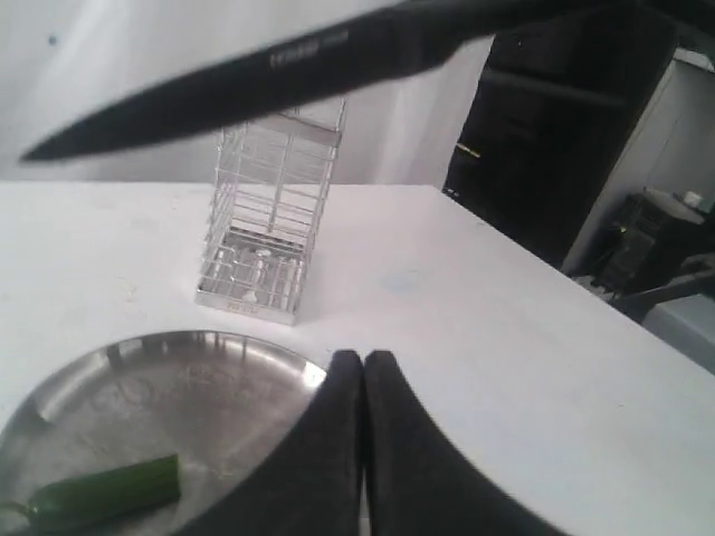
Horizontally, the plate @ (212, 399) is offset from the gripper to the left.
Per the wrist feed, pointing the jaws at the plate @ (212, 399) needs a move down.
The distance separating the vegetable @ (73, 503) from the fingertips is 11.2 in.
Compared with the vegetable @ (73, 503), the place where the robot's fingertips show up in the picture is higher.
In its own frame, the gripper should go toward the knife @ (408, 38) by 0.6 in right and 2.8 in up.
